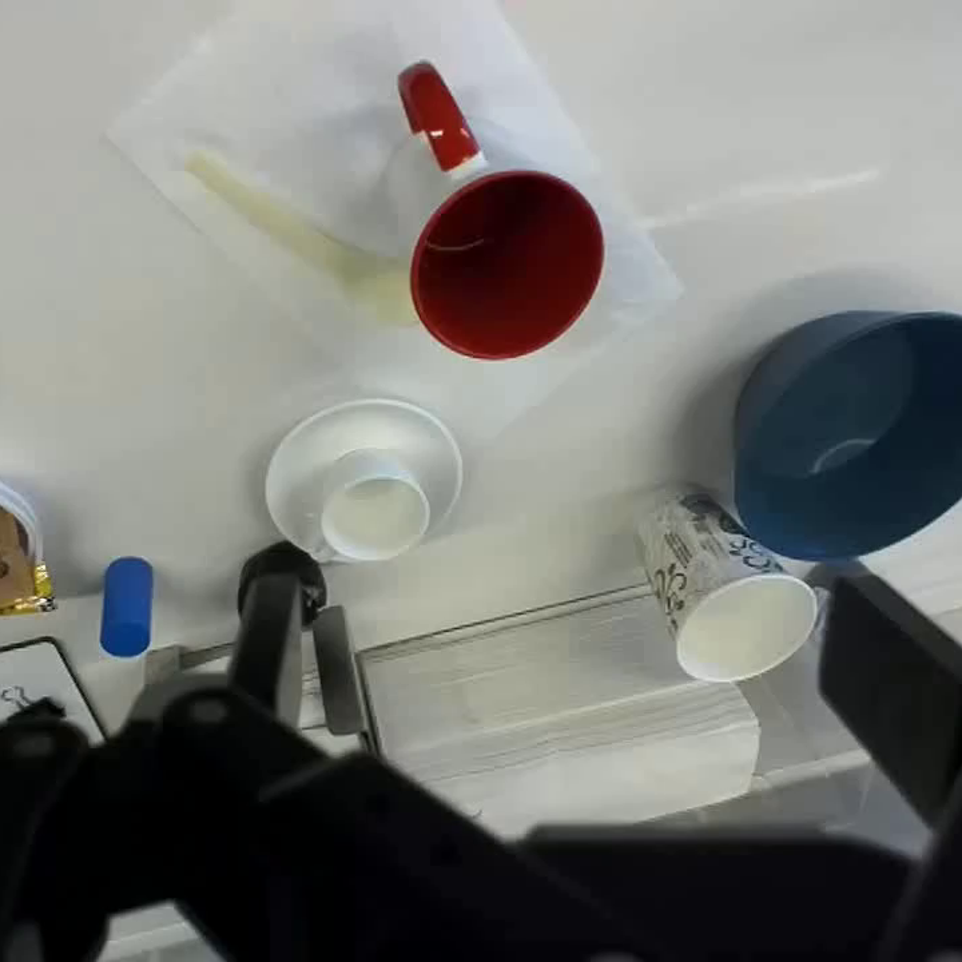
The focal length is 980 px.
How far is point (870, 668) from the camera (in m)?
0.145
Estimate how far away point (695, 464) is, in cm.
66.2
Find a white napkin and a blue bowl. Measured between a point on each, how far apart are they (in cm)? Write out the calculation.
White napkin: at (278, 104), depth ≈ 47.6 cm
Blue bowl: at (878, 398), depth ≈ 64.9 cm
Gap in the image plane ≈ 39.9 cm
Depth gap = 64.9 - 47.6 = 17.3 cm
Distance = sqrt(gap in the image plane^2 + depth gap^2) = sqrt(39.9^2 + 17.3^2) = 43.5 cm
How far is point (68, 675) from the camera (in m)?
0.685
